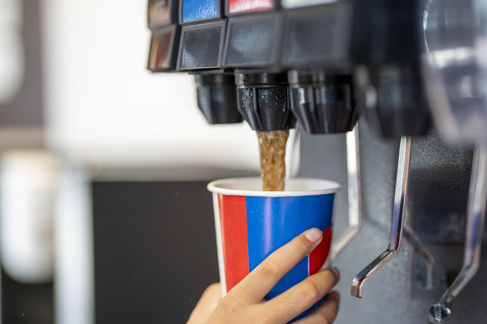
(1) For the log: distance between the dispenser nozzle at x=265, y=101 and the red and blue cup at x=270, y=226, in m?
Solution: 0.086 meters
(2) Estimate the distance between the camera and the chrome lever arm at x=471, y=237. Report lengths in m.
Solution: 0.549 meters
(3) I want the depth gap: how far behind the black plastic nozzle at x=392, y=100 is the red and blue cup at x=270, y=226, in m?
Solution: 0.109 meters
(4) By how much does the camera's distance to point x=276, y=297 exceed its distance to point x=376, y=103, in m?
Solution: 0.105 meters
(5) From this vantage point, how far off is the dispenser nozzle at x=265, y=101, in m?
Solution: 0.546 meters
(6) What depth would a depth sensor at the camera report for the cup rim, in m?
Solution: 0.641 meters
